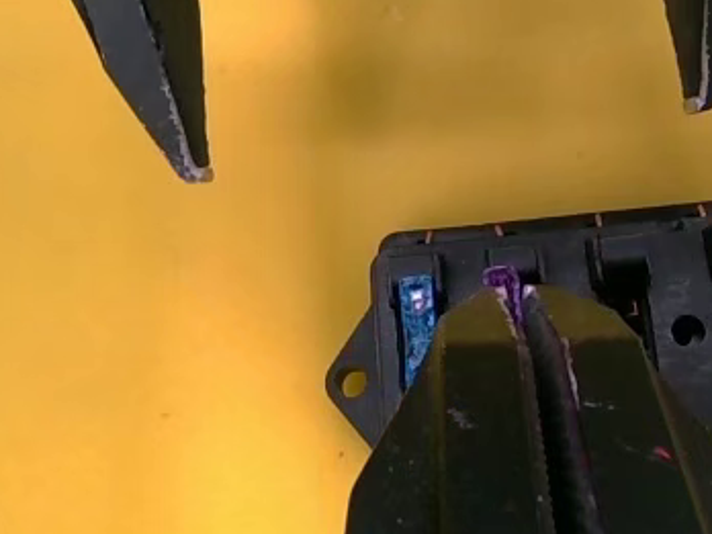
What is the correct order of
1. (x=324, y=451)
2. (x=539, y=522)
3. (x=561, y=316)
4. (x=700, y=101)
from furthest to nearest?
(x=324, y=451) → (x=700, y=101) → (x=561, y=316) → (x=539, y=522)

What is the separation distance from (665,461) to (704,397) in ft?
0.169

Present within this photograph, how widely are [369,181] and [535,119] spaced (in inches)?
1.31

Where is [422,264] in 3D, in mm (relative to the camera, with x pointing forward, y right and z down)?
(119, 10, 0)

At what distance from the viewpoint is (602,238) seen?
0.116 metres

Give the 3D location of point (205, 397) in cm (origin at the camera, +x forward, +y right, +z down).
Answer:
(14.2, -2.5, 2.3)

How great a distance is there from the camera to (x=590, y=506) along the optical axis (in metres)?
0.060

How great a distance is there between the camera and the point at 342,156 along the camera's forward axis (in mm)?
151

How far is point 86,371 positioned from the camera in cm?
14.6

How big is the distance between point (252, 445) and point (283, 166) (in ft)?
0.166

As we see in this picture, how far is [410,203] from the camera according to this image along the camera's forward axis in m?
0.147

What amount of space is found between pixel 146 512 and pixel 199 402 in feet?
0.065

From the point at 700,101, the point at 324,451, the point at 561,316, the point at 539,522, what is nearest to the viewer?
the point at 539,522

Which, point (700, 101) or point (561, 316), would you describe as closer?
point (561, 316)

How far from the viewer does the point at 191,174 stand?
0.381ft

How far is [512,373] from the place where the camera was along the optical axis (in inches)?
2.85

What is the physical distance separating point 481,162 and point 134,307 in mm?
68

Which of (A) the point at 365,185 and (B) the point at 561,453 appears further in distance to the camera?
(A) the point at 365,185

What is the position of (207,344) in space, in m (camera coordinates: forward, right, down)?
(0.145, -0.026, 0.014)

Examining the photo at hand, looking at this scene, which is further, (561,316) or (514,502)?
(561,316)

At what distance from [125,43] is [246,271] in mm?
51

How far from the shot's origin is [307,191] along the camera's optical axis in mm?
150

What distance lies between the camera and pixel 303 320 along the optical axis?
0.143 meters
